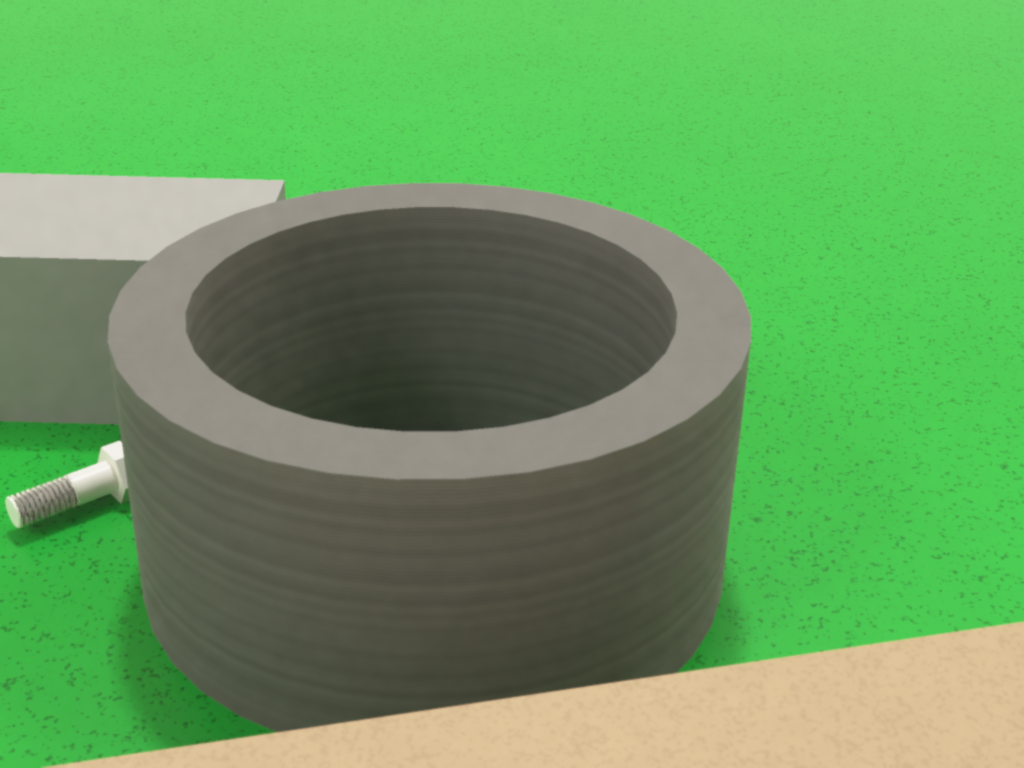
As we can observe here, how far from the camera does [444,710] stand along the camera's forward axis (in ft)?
0.53

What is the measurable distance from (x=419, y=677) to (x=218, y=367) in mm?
71

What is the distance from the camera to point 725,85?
0.47m

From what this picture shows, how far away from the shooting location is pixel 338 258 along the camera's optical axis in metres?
0.26

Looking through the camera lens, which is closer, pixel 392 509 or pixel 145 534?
pixel 392 509

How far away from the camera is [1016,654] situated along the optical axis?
0.563 ft

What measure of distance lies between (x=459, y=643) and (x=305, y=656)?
2.2 centimetres

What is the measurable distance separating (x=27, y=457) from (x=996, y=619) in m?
0.18

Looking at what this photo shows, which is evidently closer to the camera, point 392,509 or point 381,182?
point 392,509

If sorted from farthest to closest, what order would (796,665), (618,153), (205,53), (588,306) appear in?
(205,53), (618,153), (588,306), (796,665)

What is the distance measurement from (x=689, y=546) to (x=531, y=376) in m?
0.07

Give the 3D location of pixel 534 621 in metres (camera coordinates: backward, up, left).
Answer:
(-0.196, -0.032, -0.003)

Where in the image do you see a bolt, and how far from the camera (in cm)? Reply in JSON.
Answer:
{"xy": [72, 489], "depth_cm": 25.1}

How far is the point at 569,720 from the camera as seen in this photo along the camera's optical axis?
0.16 m

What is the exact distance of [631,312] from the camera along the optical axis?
0.804ft

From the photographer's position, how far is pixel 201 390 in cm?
19.9

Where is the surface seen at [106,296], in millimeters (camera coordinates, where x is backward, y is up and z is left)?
(-267, 16, 76)

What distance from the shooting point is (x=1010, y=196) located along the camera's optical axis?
39.2cm
